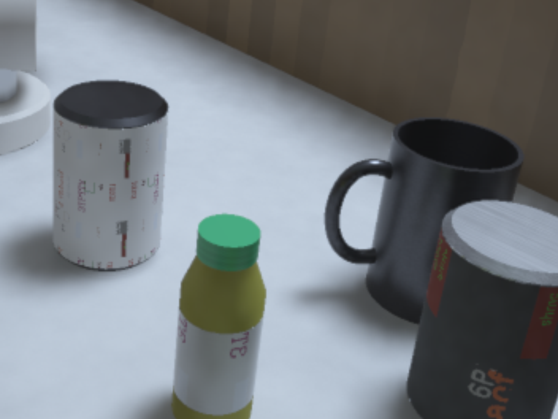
1. If I'm looking through this camera, how far away is the can at (500, 324)?
roughly 38.8 centimetres
2. Depth estimate for the point at (275, 134), please.
roughly 74.7 centimetres
3. Which one is deeper in the image, the point at (133, 89) or the bottle at (219, 329)?
the point at (133, 89)
4. Using depth, how far is the bottle at (219, 329) from the can at (500, 324)?
roughly 13.1 centimetres
5. how much deeper in the frame is the point at (403, 340) than the point at (436, 351)
roughly 8.3 centimetres
6. Quick one: the point at (275, 61) or the point at (46, 189), which is farther out from the camera?
the point at (275, 61)
7. Work out how far the point at (519, 164) is from the camera's viewpoint.
roughly 47.9 centimetres
